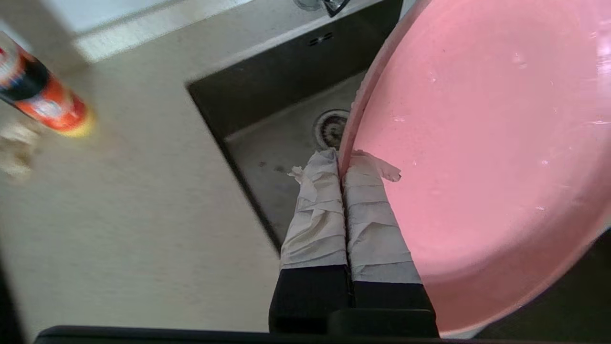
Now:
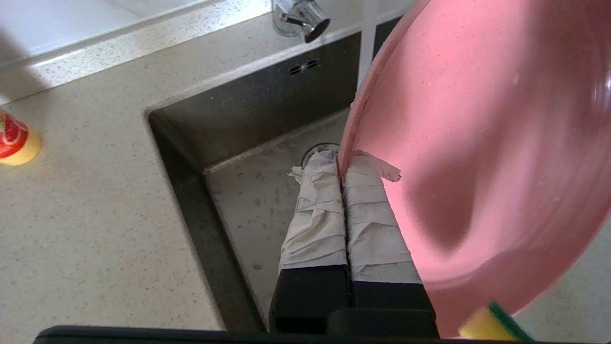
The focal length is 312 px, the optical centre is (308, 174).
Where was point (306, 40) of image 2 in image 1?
[331, 14]
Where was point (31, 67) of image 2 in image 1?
[78, 43]
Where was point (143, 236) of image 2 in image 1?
[203, 193]
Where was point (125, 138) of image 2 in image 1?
[172, 108]
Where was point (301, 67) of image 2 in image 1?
[319, 39]
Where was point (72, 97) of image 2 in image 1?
[115, 71]
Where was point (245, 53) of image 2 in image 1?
[271, 26]
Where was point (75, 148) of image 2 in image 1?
[127, 118]
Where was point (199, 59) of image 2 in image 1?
[229, 32]
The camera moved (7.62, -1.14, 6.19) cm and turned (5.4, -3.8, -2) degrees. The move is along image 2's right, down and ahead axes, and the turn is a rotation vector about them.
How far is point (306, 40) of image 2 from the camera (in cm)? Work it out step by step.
Same point in image 1: (331, 14)
Lens distortion: small
Corrected for the turn = (331, 14) rotated by (-5.4, 3.8, 2) degrees = (355, 50)
Disparity in x = 355 − 306 = 49 px
Pixels from centre = 355 − 308 = 47 px
Depth = (focal length × move right − pixels from centre × move ahead) / disparity = (312 × 7.62 − 47 × 6.19) / 49 = (2377.44 − 290.93) / 49 = 2086.51 / 49 = 42.6 cm
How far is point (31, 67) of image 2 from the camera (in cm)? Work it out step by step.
Same point in image 1: (78, 43)
Lens distortion: small
Corrected for the turn = (78, 43) rotated by (-5.4, 3.8, 2) degrees = (119, 74)
Disparity in x = 119 − 31 = 88 px
Pixels from centre = 119 − 308 = -189 px
Depth = (focal length × move right − pixels from centre × move ahead) / disparity = (312 × 7.62 − (-189) × 6.19) / 88 = (2377.44 − (-1169.91)) / 88 = 3547.35 / 88 = 40.3 cm
